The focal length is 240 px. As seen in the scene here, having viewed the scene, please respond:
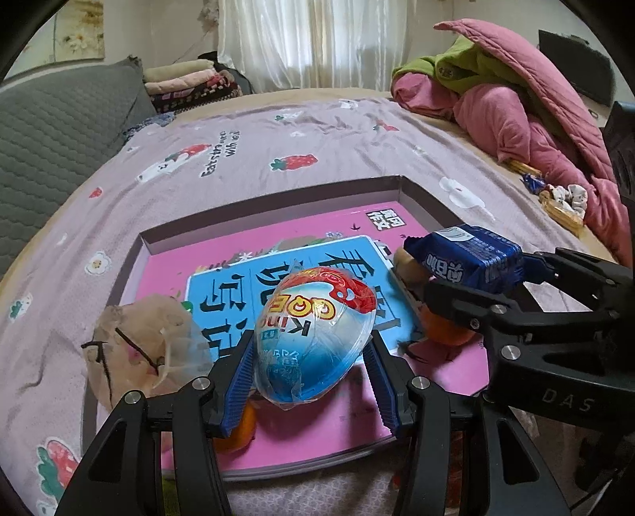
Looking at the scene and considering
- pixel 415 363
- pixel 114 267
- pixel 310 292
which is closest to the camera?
pixel 310 292

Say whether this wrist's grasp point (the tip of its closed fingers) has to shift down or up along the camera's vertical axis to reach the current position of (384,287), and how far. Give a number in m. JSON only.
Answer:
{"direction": "up", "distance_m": 0.023}

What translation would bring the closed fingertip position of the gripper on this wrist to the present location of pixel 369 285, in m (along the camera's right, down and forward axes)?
(0.042, -0.025, 0.048)

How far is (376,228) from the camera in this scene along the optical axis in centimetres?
22.8

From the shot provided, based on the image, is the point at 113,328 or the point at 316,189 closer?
the point at 113,328

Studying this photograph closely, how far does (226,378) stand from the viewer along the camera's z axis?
0.076 metres

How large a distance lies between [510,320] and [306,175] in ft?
1.017

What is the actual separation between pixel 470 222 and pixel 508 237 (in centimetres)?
5.4

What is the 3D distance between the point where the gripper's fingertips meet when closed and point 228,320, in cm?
7.0

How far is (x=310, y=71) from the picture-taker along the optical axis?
6.313 ft

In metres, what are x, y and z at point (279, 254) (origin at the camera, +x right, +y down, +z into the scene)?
(-0.030, -0.016, 0.211)

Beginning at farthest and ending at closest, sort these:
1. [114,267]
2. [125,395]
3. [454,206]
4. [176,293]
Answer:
1. [454,206]
2. [114,267]
3. [176,293]
4. [125,395]

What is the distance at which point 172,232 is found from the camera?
0.226 meters

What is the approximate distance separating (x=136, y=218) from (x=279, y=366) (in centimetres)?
32.4

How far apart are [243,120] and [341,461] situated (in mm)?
739

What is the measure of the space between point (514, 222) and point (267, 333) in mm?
327

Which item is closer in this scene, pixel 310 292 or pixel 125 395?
pixel 125 395

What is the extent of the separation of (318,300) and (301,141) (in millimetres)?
424

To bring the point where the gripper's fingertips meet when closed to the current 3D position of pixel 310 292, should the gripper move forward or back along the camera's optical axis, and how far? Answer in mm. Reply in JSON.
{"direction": "back", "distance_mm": 34}

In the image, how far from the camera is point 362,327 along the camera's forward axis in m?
0.096

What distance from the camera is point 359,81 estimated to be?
6.902ft

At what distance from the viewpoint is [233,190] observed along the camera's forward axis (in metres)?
0.310

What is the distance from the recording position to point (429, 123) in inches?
22.41

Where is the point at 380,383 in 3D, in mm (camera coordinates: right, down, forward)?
(25, 42, 83)

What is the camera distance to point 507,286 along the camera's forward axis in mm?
113

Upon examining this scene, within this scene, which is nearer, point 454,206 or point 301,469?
point 301,469

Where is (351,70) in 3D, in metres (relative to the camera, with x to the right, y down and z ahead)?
(0.406, -2.194, 1.967)
